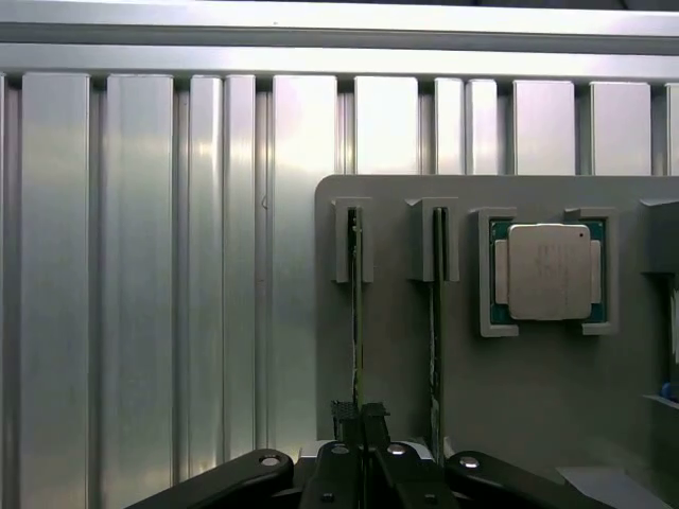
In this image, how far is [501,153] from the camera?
20.8cm

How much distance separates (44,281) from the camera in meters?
0.195

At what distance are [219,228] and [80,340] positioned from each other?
84 mm

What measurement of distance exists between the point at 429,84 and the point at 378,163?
0.049 m

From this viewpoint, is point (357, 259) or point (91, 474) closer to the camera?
point (357, 259)

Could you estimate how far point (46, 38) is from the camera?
0.657 ft

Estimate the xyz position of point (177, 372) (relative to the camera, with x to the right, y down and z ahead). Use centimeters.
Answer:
(-7.7, 5.4, 19.9)

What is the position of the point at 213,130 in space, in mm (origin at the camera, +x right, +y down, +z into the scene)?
(-60, -62, 201)

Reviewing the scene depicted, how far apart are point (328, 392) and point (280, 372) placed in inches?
0.96

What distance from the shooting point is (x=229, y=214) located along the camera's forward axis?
0.658 feet

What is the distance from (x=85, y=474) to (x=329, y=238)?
0.525 feet

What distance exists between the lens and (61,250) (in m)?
0.196

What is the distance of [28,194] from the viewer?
19.5 centimetres

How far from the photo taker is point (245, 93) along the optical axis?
0.663 feet

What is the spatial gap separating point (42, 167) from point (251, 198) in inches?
3.93

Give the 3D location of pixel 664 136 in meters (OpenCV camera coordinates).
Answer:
(0.168, -0.063, 0.212)

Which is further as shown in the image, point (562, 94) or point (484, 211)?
point (562, 94)

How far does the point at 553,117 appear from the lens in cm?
20.7

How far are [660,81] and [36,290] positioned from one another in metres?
0.324

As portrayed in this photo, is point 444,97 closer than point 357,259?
No

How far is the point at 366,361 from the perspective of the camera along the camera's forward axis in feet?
0.635
